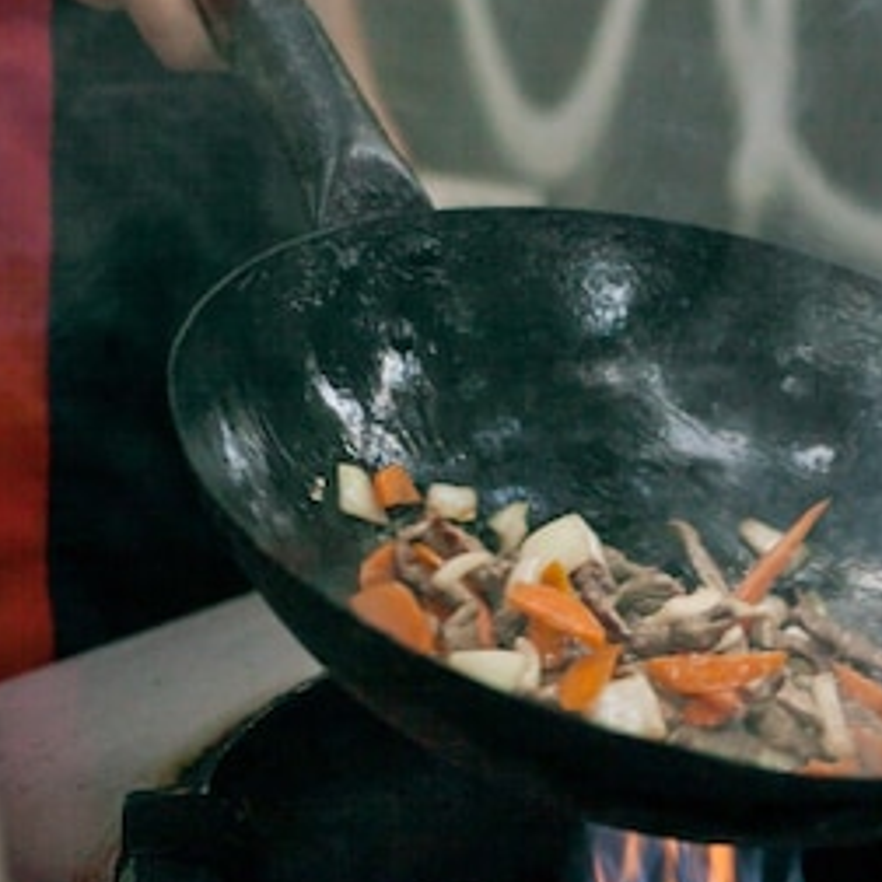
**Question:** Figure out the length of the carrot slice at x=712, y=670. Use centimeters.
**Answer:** 4.7 centimeters or so.

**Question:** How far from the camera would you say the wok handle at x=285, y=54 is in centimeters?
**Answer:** About 91.4 centimeters from the camera.

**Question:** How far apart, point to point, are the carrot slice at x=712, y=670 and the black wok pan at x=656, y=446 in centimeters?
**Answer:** approx 13.0 centimeters

